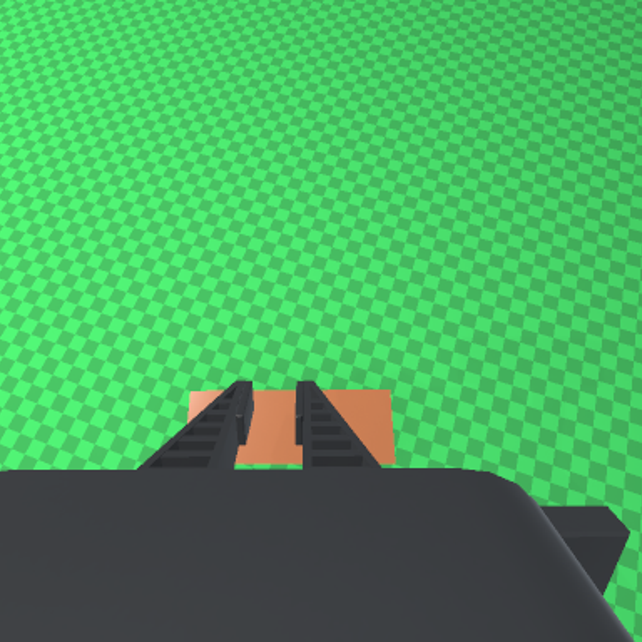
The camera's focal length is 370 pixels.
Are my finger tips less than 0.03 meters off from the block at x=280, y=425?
Nope
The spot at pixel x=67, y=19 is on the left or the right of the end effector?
Left
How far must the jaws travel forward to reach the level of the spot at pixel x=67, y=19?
29.6 centimeters
